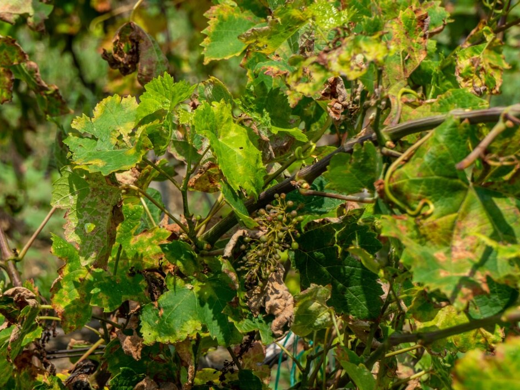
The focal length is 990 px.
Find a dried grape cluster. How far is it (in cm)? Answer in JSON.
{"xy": [270, 240], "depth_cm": 74.6}
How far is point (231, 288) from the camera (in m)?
0.77
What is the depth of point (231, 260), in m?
0.79
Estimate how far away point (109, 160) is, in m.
0.73
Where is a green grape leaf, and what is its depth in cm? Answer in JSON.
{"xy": [451, 217], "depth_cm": 65.7}
